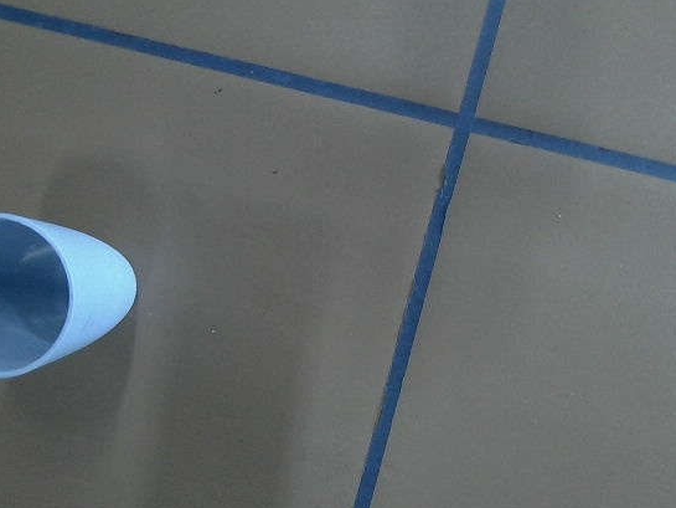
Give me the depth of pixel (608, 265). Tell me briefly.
Somewhere near 359 millimetres.
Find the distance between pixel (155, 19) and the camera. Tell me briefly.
Somewhere near 376 millimetres.
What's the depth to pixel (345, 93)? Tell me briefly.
The depth is 369 millimetres.
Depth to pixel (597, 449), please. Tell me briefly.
I'd estimate 358 millimetres.
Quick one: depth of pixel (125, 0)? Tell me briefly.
Around 377 millimetres.
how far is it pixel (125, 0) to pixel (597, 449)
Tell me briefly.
That's roughly 417 millimetres.
